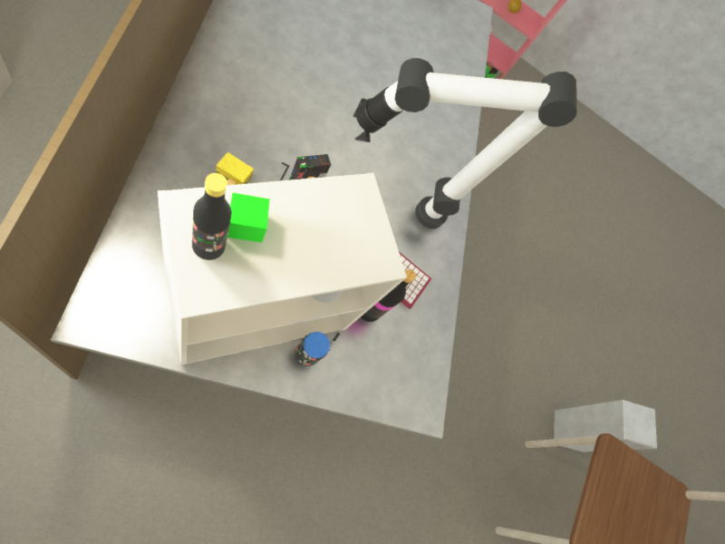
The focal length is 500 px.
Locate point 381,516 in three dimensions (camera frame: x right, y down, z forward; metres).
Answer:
(0.070, 0.924, 1.879)

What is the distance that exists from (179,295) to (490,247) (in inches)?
74.84

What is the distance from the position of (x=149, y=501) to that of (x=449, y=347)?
3.689 feet

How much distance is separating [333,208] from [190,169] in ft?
2.048

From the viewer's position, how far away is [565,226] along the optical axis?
107.20 inches

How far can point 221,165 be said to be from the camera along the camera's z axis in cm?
144.2

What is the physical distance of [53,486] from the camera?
1588 mm

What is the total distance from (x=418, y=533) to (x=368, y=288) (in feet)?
3.953

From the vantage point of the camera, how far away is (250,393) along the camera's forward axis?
6.175 feet

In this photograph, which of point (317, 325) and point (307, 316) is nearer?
point (307, 316)

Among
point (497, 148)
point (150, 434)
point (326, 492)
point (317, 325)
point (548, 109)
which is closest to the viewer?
point (548, 109)

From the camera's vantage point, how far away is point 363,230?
1044 millimetres

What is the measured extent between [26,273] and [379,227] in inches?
29.53

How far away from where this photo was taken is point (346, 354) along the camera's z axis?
4.607ft

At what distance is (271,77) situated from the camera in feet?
5.440

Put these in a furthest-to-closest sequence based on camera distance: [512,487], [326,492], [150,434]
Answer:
[512,487] > [326,492] > [150,434]

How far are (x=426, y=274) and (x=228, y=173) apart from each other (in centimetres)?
67.0

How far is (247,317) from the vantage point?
111.9cm

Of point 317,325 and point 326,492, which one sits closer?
point 317,325

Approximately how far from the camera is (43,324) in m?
1.232

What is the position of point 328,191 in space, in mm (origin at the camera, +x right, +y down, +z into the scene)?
(-72, -169, 1050)

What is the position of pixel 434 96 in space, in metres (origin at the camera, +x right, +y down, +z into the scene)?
(0.167, -0.406, 1.151)
